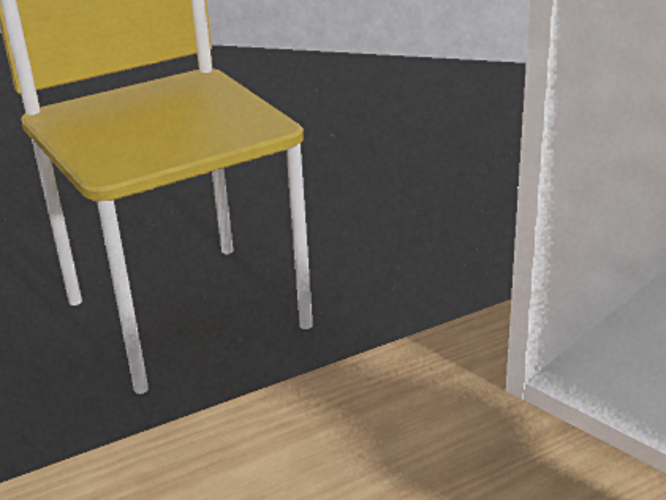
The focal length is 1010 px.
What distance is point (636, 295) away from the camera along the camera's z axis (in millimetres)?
665

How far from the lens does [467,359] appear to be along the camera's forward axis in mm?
634

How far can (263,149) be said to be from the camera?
192.6 centimetres

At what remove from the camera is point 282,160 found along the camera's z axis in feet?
9.50

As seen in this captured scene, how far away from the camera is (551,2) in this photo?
474 mm

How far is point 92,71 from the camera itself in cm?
211.4

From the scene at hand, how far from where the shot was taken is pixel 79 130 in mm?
2001

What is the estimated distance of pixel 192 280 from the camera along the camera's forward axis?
93.60 inches

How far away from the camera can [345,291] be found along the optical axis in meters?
2.31

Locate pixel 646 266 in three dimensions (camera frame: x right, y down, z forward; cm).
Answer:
(20.8, 1.1, 66.4)
